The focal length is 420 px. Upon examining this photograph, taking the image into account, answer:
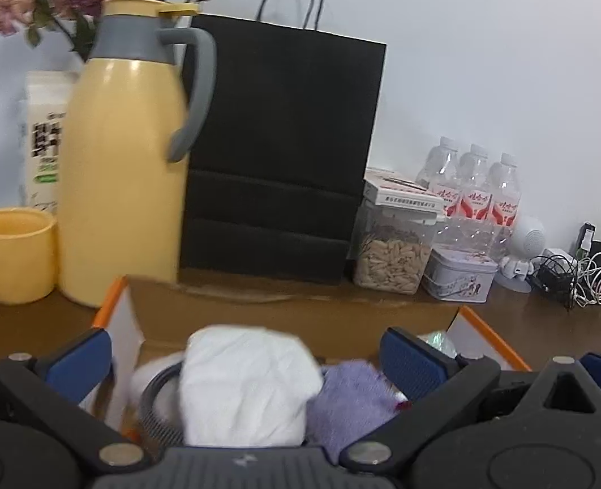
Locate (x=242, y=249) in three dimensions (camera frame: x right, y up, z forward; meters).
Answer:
(-0.075, -0.007, 0.545)

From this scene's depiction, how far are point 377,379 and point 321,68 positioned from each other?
0.37 m

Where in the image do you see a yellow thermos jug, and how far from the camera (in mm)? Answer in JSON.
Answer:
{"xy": [118, 187], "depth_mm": 360}

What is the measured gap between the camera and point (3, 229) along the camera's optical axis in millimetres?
378

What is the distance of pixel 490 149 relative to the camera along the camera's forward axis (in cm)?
66.9

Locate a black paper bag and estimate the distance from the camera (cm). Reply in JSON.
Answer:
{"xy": [278, 165], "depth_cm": 52.2}

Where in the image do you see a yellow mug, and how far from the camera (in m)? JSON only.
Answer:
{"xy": [11, 256], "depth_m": 0.338}

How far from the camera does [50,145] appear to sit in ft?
1.34

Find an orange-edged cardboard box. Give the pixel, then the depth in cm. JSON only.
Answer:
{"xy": [288, 313], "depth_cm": 36.3}

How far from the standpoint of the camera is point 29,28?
0.36 m

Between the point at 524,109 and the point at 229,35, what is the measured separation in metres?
0.52

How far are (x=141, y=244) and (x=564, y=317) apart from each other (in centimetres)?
65.6

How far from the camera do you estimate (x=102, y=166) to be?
349mm

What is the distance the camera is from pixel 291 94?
1.632ft

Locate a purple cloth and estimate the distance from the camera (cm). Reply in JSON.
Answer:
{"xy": [348, 395], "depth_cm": 28.3}

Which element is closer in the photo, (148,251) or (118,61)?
(118,61)

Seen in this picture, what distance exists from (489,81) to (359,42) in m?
0.29

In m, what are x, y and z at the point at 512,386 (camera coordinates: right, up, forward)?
(0.051, -0.033, 0.087)

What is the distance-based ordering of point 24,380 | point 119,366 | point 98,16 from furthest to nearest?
point 98,16 → point 119,366 → point 24,380

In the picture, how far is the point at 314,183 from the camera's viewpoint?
1.745ft

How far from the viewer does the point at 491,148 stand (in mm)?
668

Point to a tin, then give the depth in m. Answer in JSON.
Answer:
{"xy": [462, 278], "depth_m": 0.583}

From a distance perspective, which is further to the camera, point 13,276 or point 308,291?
point 308,291
